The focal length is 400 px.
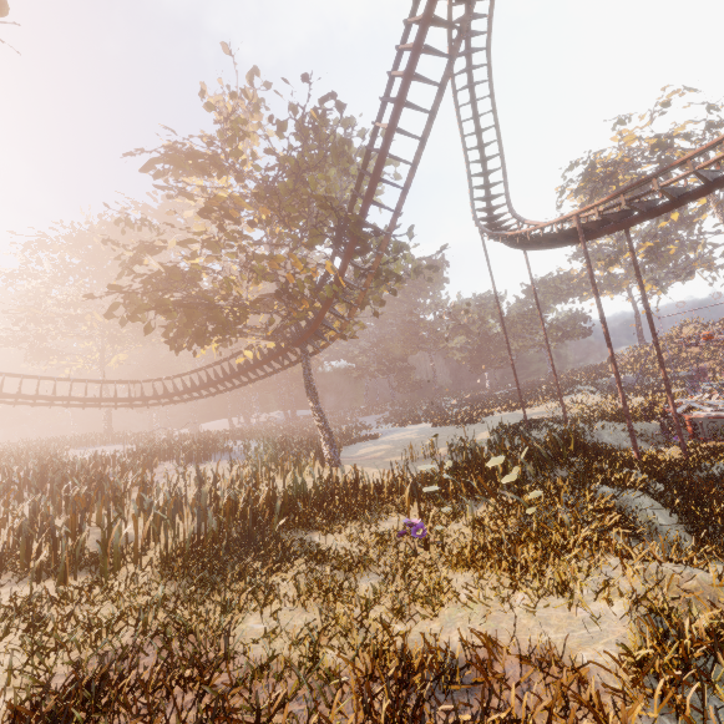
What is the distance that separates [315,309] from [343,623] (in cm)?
1598

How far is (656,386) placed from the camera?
109 ft

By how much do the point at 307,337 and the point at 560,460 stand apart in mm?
13004

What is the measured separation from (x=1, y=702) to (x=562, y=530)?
8343mm

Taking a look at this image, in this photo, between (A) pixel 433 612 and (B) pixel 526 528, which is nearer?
(A) pixel 433 612

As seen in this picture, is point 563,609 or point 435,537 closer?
point 563,609

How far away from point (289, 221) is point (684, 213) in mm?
69927

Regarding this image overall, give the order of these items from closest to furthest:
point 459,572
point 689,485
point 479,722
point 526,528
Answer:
point 479,722 < point 459,572 < point 526,528 < point 689,485

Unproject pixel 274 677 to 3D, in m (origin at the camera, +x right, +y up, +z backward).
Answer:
(-0.97, -3.54, -4.39)

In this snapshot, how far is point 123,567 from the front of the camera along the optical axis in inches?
319

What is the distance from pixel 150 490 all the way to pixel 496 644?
508 inches

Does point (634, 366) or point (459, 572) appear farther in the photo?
point (634, 366)

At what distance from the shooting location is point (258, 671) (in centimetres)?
432

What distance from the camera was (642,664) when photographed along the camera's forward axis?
4077mm

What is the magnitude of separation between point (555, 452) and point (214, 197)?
15525mm

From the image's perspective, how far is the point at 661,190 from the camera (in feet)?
40.3

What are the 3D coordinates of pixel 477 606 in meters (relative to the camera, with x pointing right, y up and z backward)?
(1.75, -3.68, -5.86)

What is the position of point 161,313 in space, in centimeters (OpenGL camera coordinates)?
(-827, 198, -1668)

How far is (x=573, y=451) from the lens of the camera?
13.8m

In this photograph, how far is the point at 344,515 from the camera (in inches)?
435

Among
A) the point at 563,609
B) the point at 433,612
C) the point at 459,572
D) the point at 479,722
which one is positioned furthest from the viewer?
the point at 459,572

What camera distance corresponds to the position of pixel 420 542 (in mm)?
8996

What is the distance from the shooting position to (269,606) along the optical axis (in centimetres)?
637
